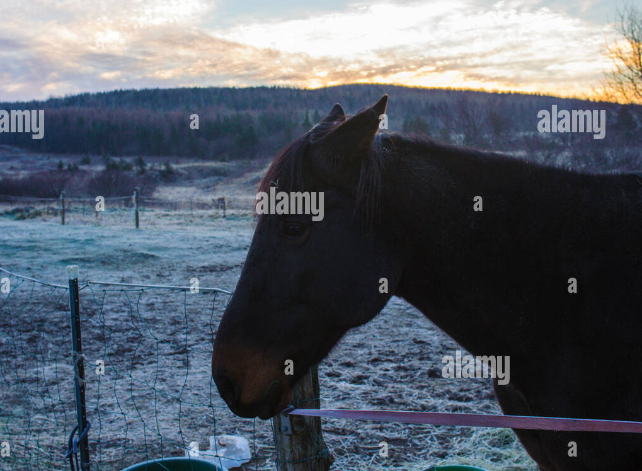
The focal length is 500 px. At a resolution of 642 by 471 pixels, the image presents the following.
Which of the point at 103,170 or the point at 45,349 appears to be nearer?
the point at 45,349

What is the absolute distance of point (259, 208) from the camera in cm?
177

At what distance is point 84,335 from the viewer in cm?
704

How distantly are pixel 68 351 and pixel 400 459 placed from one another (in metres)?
4.59

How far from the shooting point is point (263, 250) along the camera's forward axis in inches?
66.3

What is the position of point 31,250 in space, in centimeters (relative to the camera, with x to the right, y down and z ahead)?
(-791, 42, 1330)

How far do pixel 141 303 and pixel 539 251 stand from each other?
320 inches

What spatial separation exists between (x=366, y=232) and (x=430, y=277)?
1.00ft

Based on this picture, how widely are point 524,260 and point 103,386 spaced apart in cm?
501

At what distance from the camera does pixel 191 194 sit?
150ft

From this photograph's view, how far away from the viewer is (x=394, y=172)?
5.83ft

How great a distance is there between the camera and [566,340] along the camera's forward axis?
178 cm

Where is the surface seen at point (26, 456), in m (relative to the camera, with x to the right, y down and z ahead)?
(-2.41, 1.81, 3.99)

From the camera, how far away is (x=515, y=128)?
40.9 metres

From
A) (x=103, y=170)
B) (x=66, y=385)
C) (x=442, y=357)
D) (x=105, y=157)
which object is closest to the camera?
(x=66, y=385)

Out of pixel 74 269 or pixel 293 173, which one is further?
pixel 74 269

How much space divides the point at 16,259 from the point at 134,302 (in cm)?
548

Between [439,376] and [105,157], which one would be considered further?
[105,157]

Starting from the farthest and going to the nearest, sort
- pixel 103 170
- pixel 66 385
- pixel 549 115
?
1. pixel 103 170
2. pixel 66 385
3. pixel 549 115

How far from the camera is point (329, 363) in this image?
6.29 metres

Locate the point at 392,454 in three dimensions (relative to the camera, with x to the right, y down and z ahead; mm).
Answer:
(583, 1808, 4211)

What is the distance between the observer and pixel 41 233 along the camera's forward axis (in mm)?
16472

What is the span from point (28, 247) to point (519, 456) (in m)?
13.8
